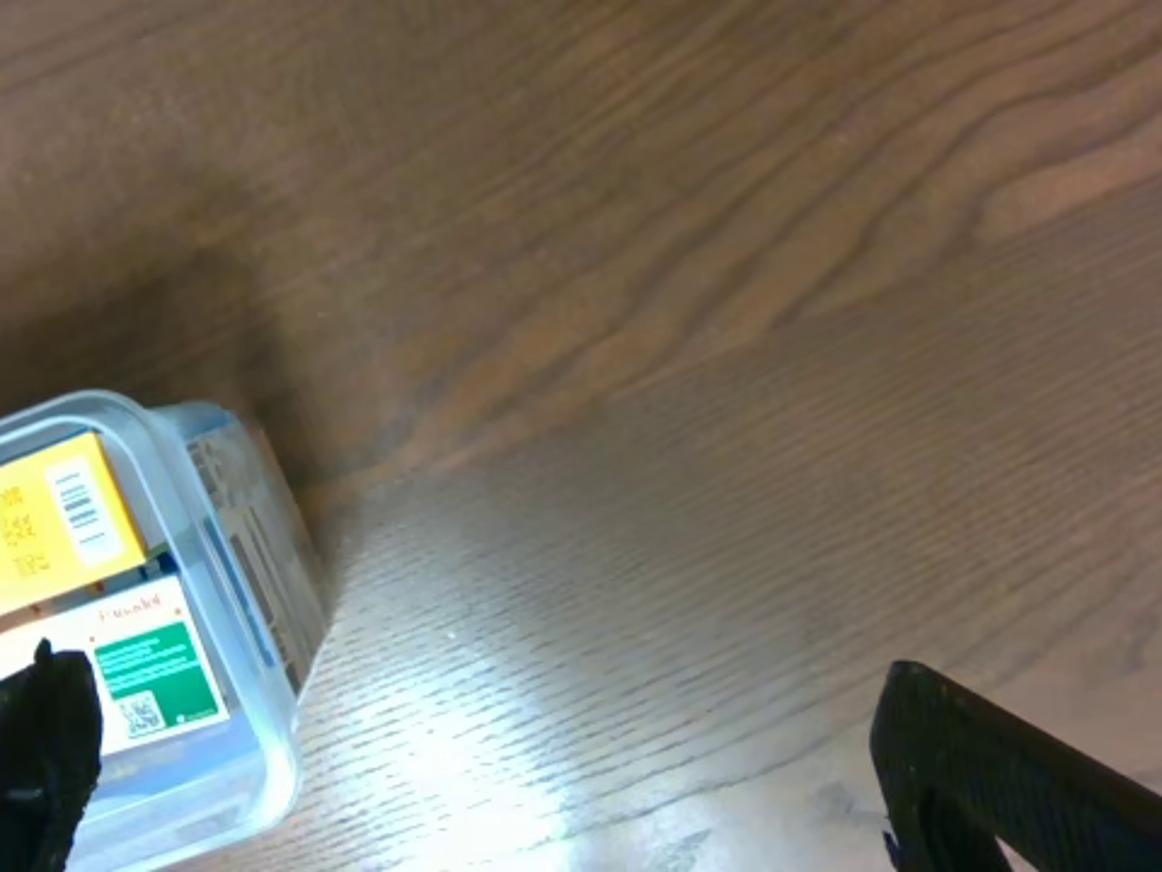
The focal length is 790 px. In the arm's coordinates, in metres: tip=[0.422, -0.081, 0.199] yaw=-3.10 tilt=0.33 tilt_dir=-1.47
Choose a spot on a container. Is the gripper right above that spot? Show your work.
Container: at (262, 604)
Spot straight below the gripper: (498, 469)
Error right in the picture ≈ -0.072 m
Error up in the picture ≈ -0.033 m
Picture right, in the arm's axes = (cos(yaw), sin(yaw)) = (cos(-3.10), sin(-3.10)) = (-0.999, -0.042)
Picture up, in the arm's axes = (-sin(yaw), cos(yaw)) = (0.042, -0.999)
Move = error right · picture right + error up · picture up = -0.072 · (-0.999, -0.042) + (-0.033) · (0.042, -0.999) = (0.071, 0.036) m
New position = tip + move = (0.422, -0.081) + (0.071, 0.036) = (0.493, -0.045) m
Distance to move = √(0.071² + 0.036²) = 0.080 m
Lined up (within 0.02 m)? 0.080 ≥ 0.02, so no
